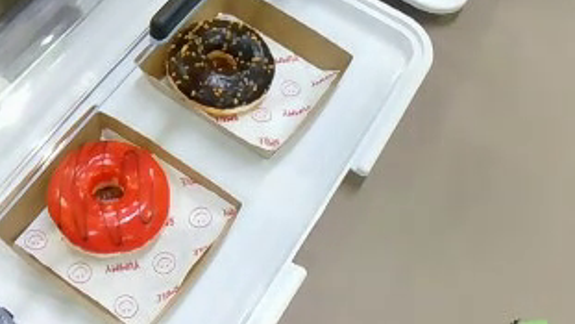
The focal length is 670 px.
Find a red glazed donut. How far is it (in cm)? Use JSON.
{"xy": [108, 191], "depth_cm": 49.6}
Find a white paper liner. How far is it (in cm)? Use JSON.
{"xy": [132, 286], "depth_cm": 48.4}
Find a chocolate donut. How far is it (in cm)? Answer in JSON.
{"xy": [219, 62], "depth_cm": 56.8}
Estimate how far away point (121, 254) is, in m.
0.495
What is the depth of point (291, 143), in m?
0.556
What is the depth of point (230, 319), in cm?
48.2
